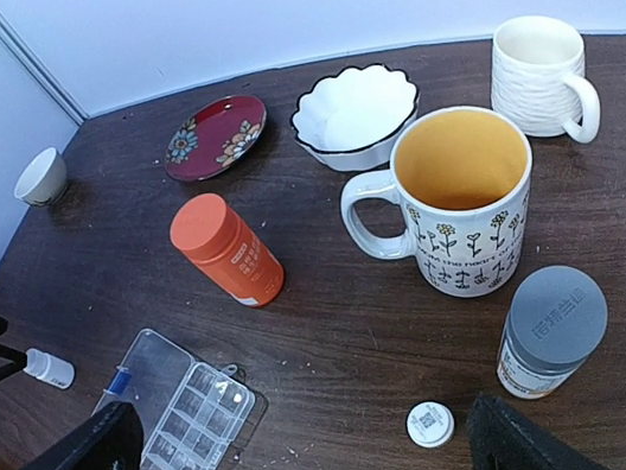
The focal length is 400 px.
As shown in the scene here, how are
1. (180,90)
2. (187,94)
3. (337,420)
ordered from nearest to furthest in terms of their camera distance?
1. (337,420)
2. (187,94)
3. (180,90)

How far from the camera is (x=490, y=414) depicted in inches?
3.53

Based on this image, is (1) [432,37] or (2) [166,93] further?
(2) [166,93]

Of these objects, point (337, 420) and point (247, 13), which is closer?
point (337, 420)

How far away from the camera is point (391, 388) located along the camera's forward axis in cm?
28.2

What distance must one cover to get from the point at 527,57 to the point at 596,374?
294 mm

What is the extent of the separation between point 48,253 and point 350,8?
0.597 m

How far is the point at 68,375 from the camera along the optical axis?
0.387 metres

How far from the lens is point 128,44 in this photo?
626 mm

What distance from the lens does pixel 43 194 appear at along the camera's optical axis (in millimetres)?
587

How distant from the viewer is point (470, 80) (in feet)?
1.391

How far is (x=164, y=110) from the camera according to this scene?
25.46 inches

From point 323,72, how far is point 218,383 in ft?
1.390

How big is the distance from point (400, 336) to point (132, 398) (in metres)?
0.266

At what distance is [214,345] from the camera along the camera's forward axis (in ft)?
1.168

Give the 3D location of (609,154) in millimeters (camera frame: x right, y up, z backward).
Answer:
(285, 72, -307)

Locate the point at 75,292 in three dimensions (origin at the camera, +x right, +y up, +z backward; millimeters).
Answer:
(-318, -81, -472)

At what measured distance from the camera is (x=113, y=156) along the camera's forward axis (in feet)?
2.063

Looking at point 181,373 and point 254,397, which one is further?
point 181,373

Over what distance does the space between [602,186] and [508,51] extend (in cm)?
15.5

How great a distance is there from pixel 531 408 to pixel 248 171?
0.384 m

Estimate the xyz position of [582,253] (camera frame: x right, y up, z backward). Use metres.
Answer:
(0.219, -0.017, -0.276)

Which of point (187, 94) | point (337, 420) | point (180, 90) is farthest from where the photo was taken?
point (180, 90)
